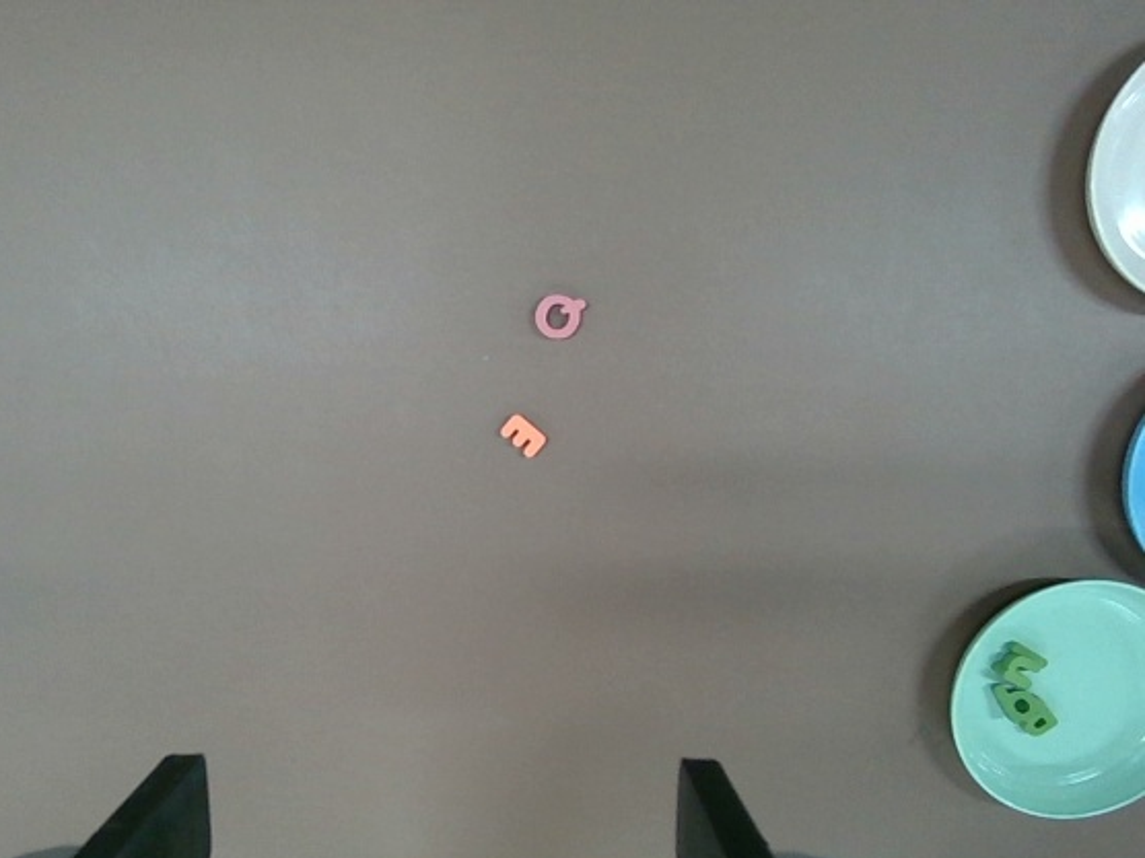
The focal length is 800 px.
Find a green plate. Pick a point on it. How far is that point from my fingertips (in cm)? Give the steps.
Where the fingertips would meet: pixel (442, 804), depth ≈ 16.4 cm
Green plate: pixel (1094, 764), depth ≈ 65.1 cm
Ahead = object depth − fingertip depth = 65.1 − 16.4 = 48.7 cm
Right of the fingertips ≈ 50.5 cm
Down from the fingertips ≈ 15.3 cm
Distance = √(ahead² + right² + down²) = √(48.7² + 50.5² + 15.3²) = 71.8 cm
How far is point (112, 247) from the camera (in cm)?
59.8
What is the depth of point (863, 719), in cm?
65.3
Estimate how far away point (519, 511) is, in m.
0.627
